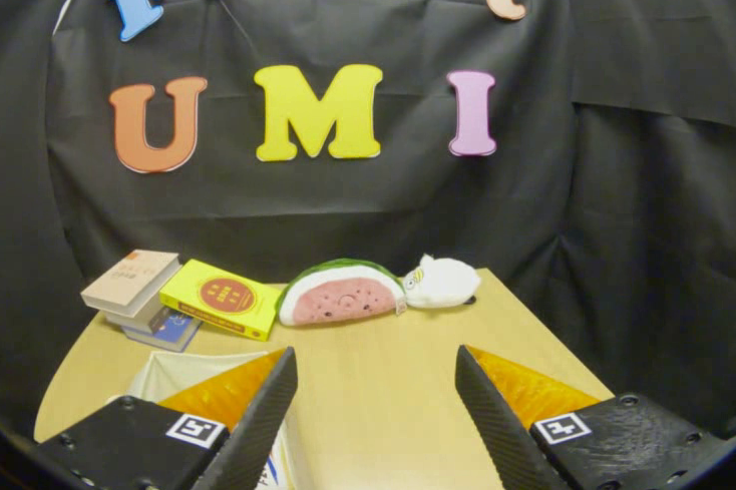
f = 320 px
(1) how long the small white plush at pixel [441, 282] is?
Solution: Approx. 19.2 cm.
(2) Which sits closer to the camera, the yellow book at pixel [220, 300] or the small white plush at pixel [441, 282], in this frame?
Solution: The yellow book.
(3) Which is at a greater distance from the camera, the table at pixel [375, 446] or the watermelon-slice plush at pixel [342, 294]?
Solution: The watermelon-slice plush.
